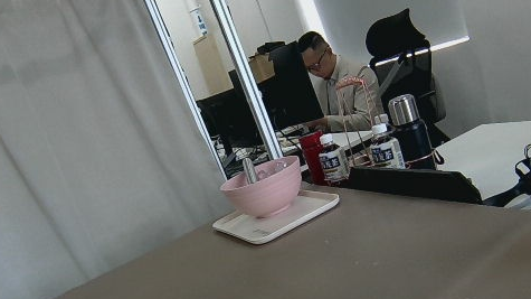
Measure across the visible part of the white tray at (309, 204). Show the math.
Physical size ≈ 24.9 cm
Edge pixels: (229, 234), (337, 199)
Size in pixels = √((337 - 229)² + (234 - 199)²) = 114 px
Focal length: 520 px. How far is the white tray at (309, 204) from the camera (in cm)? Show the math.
Depth = focal length · physical size / size in pixels = 520 · 24.9 / 114 = 113.6 cm
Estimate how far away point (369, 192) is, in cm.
108.7
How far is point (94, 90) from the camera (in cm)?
178.0
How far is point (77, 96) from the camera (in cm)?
176.1
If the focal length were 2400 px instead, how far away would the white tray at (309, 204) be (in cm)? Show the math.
Depth = focal length · physical size / size in pixels = 2400 · 24.9 / 114 = 524.2 cm
